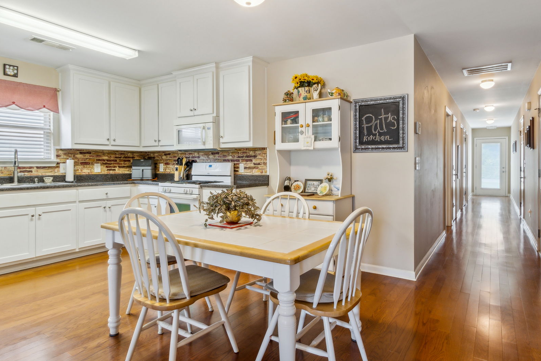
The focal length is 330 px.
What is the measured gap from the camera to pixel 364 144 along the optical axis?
11.6 feet

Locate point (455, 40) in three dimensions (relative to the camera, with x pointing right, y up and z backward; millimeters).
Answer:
(1943, 1468, -3224)

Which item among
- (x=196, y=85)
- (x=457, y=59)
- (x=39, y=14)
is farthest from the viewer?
(x=196, y=85)

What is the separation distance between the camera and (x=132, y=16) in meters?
2.94

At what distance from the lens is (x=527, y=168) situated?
5.10m

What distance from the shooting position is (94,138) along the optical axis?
15.6 feet

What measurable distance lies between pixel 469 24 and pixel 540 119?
1971mm

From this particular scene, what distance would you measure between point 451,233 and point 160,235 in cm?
506

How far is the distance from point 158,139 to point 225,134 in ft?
4.50

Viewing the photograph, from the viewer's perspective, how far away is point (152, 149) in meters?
5.24

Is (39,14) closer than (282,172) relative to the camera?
Yes

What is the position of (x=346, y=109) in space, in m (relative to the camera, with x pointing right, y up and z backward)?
(0.84, 0.78, -3.51)

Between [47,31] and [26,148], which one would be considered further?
[26,148]

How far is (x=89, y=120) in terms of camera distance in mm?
4699

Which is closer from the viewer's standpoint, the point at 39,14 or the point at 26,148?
the point at 39,14

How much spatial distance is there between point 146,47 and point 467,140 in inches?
370

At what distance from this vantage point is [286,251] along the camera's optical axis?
5.29 ft

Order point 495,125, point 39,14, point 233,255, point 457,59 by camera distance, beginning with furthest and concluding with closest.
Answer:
point 495,125 → point 457,59 → point 39,14 → point 233,255

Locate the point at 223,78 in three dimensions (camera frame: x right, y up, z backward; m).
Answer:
(-0.60, 1.32, -4.29)

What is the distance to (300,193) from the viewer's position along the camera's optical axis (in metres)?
3.75

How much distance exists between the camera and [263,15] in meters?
2.81

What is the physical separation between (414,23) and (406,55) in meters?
0.37

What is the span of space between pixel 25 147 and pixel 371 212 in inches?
180
